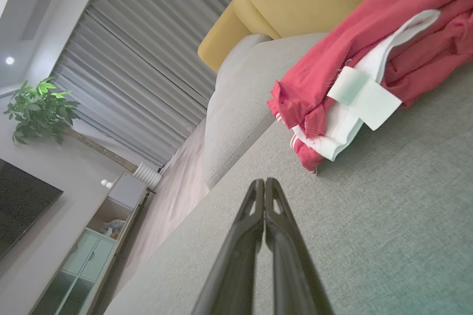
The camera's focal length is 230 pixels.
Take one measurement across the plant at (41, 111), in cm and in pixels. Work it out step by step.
Real size ~ 70.9 cm
Endpoints: (40, 81), (42, 139)
Size in pixels = sqrt((42 - 40)**2 + (139 - 81)**2) = 58 px
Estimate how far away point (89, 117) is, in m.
3.509
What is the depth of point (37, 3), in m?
2.478
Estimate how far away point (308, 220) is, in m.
0.192
